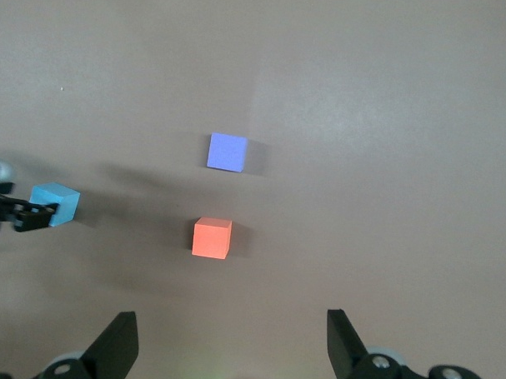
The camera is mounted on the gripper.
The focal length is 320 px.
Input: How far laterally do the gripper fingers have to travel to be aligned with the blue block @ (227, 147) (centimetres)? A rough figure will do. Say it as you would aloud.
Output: Left: three centimetres.
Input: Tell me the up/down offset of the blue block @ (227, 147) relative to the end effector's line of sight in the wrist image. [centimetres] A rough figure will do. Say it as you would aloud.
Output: Up: ten centimetres.
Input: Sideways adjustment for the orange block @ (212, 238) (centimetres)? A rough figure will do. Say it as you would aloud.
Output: Left: six centimetres.
